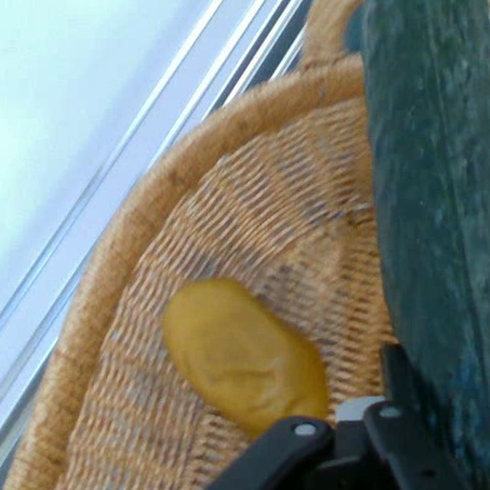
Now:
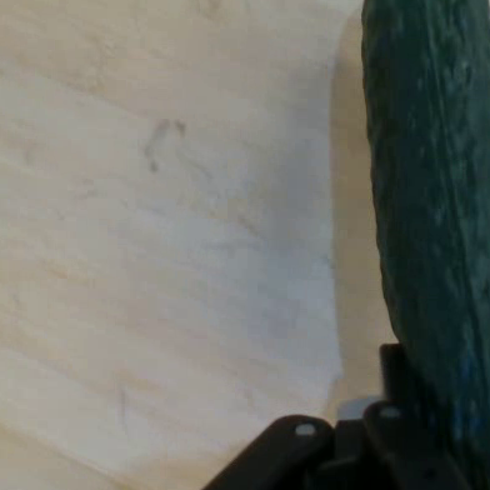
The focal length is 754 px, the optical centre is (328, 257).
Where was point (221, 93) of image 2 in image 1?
out of view
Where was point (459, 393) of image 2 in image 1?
moved
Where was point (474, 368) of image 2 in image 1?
moved
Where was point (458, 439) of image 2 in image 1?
moved
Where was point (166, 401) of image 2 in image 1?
out of view
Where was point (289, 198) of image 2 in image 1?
out of view
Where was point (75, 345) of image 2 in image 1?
out of view
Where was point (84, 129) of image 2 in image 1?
out of view
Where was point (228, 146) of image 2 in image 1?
out of view
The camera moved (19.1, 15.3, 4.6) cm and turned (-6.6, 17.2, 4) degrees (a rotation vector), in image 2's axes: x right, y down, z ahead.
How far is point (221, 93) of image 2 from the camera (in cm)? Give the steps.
Same point in image 1: out of view, so can't triangulate
Depth ≈ 29.0 cm
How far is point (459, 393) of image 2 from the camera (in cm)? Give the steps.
Same point in image 1: it moved, so can't triangulate
Depth ≈ 14.8 cm
